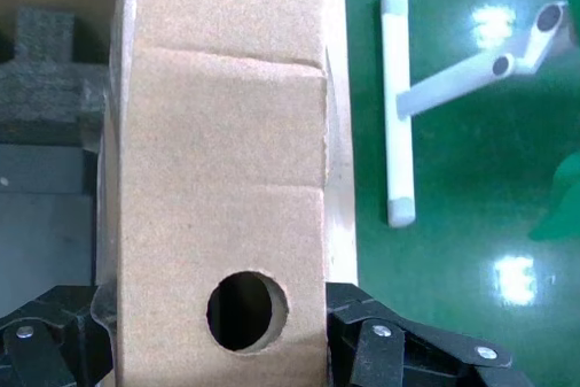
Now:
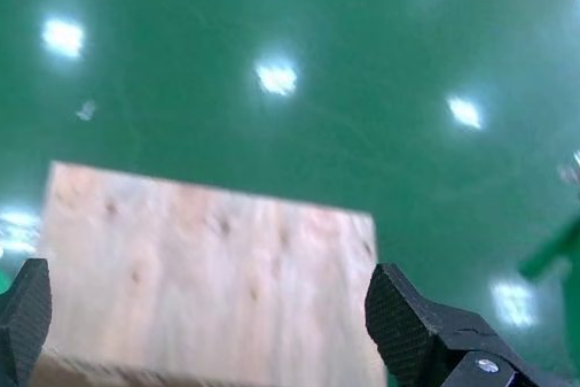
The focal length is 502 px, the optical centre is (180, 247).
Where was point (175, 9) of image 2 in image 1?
out of view
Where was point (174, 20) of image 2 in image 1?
out of view
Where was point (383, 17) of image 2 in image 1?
out of view
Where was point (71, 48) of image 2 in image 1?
out of view
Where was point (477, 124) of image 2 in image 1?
out of view
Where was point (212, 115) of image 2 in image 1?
out of view
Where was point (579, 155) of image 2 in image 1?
out of view
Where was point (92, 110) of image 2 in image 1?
out of view
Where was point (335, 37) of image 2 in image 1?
out of view
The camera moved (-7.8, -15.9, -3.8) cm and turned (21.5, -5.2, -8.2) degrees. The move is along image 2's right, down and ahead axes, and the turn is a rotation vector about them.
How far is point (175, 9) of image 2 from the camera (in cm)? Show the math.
Match in image 1: out of view, so can't triangulate
Depth ≈ 63.4 cm
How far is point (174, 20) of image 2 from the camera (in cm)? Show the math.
Match in image 1: out of view, so can't triangulate
Depth ≈ 62.9 cm
